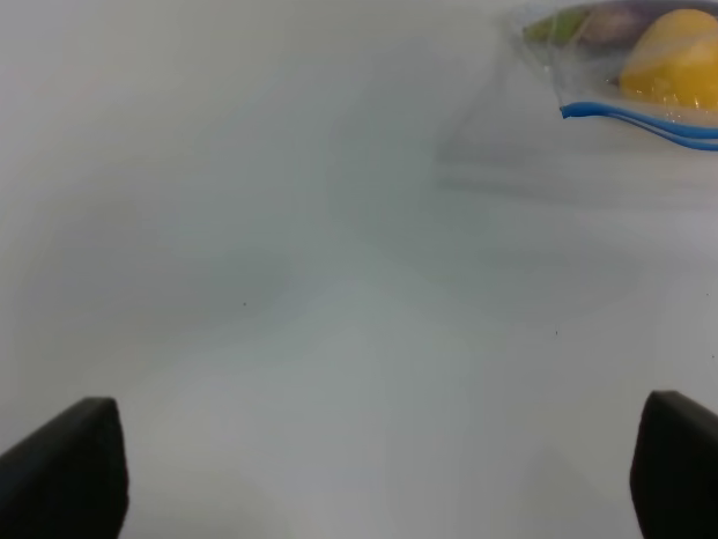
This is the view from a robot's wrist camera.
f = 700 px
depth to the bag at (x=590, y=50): 55.2 centimetres
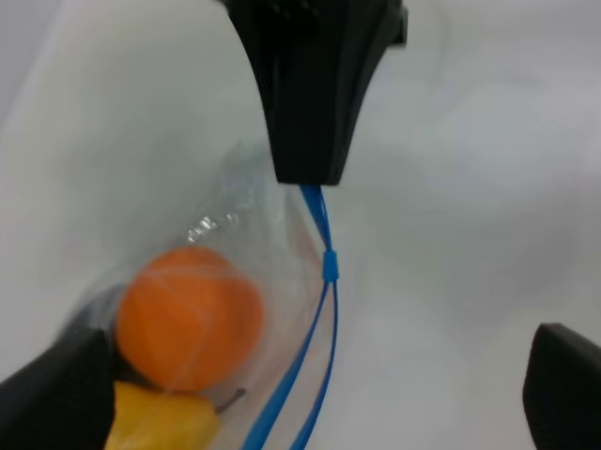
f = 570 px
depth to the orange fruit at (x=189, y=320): 30.5 centimetres
